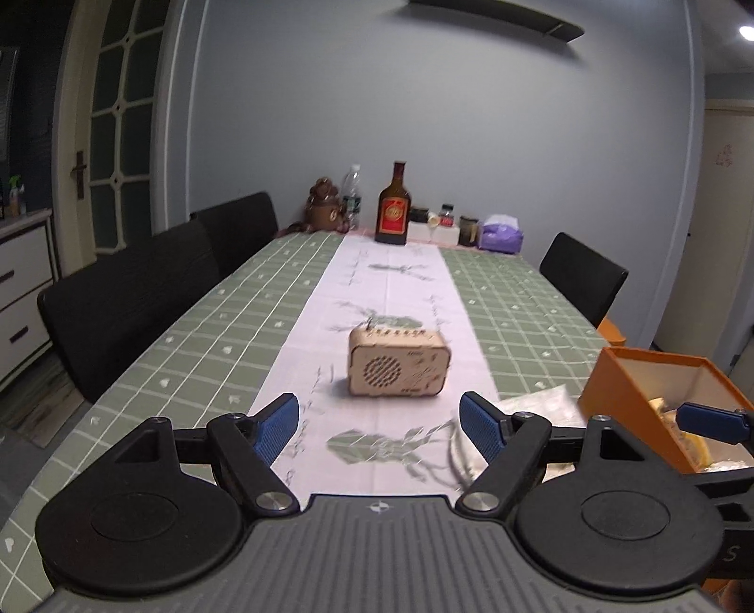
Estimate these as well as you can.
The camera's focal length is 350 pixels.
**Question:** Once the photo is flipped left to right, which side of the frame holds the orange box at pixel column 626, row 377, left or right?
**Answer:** left

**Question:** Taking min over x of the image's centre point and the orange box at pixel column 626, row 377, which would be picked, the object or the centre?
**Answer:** the centre

